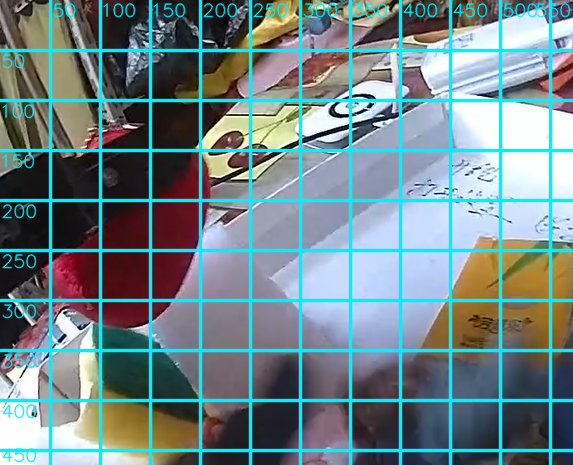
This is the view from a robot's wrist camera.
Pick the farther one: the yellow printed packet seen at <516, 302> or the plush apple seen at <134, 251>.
It would be the yellow printed packet.
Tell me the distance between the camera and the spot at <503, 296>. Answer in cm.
17.3 centimeters or so.
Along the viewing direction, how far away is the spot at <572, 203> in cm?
About 23.4 centimeters.
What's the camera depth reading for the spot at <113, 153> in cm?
Somewhere near 13.0 centimeters.
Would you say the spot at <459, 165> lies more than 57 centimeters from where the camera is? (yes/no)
no
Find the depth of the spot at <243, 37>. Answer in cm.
Somewhere near 89.7 centimeters.
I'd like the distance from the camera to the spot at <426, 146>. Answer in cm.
The depth is 31.6 centimeters.
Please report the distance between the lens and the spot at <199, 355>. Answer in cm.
That's 18.2 centimeters.
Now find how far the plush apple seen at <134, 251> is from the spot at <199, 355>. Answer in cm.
Just about 5.8 centimeters.
